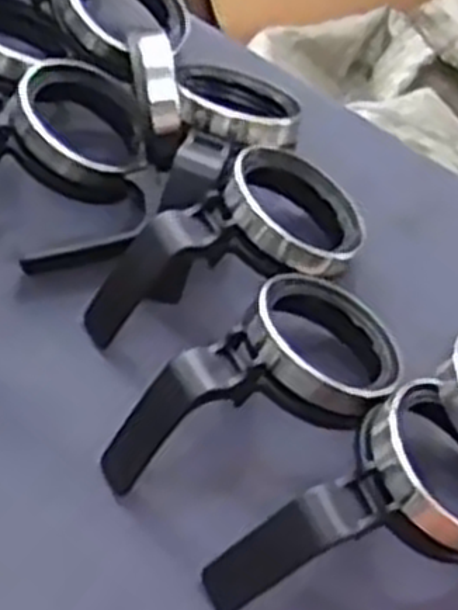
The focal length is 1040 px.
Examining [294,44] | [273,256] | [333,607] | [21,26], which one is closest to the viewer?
[333,607]

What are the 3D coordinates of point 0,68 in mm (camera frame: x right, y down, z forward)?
(-115, -120, 537)

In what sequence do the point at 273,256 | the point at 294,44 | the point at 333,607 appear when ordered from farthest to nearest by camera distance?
the point at 294,44
the point at 273,256
the point at 333,607

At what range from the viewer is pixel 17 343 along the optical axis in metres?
0.492

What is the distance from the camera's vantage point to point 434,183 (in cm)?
54.5

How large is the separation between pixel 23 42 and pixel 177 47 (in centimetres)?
8.6

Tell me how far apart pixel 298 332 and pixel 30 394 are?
0.127 meters

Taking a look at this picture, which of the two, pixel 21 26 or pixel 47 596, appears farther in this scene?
pixel 21 26

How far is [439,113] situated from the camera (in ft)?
2.709

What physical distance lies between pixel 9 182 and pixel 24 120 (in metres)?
0.048

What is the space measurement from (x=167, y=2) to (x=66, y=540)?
0.311m

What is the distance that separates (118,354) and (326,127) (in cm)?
16.7

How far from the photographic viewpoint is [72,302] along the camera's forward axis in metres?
0.502

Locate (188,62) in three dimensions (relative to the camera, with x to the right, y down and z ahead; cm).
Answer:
(-2.2, -13.4, 58.3)

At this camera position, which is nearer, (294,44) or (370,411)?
(370,411)

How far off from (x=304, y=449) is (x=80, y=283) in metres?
0.139

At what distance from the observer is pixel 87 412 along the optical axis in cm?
47.2

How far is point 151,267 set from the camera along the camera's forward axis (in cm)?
50.8

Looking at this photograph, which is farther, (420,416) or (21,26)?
(21,26)

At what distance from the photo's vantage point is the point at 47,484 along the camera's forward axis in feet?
1.481

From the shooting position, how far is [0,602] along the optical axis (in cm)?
42.1

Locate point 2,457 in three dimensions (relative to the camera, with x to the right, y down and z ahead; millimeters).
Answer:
(-99, 67, 458)

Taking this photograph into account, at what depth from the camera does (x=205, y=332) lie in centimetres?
48.9
